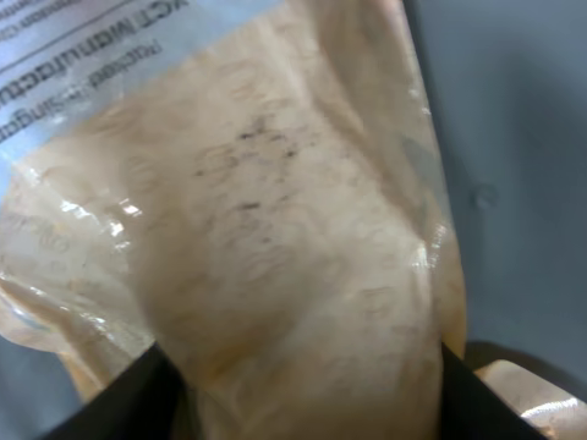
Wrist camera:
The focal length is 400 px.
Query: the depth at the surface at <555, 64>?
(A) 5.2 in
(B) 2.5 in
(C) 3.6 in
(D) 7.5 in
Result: (C) 3.6 in
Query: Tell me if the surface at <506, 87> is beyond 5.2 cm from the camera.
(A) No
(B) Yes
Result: (B) Yes
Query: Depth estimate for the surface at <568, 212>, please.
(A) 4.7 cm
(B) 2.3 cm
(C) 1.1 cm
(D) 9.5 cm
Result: (D) 9.5 cm
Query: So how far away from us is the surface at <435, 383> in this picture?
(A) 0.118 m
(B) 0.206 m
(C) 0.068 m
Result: (C) 0.068 m
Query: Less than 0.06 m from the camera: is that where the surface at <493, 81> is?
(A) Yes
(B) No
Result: (B) No
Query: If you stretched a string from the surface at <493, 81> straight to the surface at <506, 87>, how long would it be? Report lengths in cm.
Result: 0.3 cm
